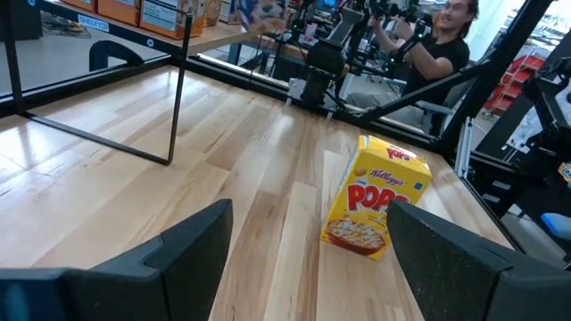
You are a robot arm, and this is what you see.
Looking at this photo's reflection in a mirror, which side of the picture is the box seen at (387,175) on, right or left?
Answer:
left
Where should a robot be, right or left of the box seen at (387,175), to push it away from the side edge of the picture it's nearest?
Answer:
right
